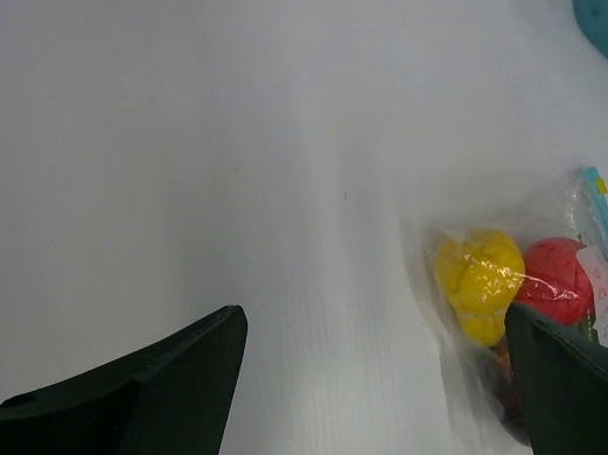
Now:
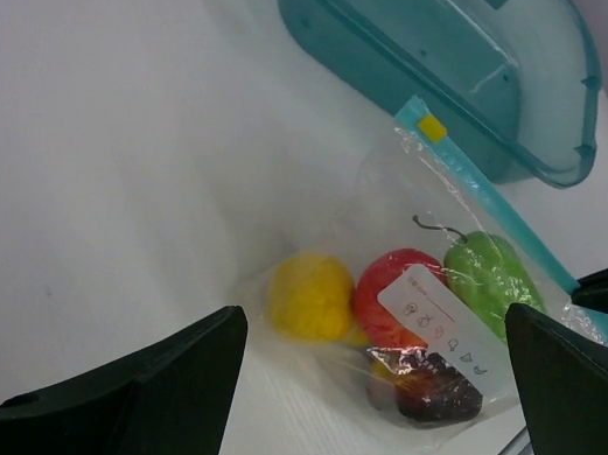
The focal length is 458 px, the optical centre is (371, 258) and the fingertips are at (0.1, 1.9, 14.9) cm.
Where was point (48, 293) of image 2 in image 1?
[345, 197]
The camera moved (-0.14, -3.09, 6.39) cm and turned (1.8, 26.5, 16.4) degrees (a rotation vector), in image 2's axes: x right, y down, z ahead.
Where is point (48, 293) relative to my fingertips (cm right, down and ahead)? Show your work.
Match in image 1: (345, 197)
Lens distortion: too large to triangulate
Depth ≈ 25.5 cm
Right of the camera ≈ -18.3 cm
Down from the camera ≈ 2.0 cm
Offset = (right, down, depth) - fingertips = (-18.3, 2.0, 25.5) - (0.1, 1.9, 14.9) = (-18.4, 0.1, 10.6) cm
Between the fingers? no
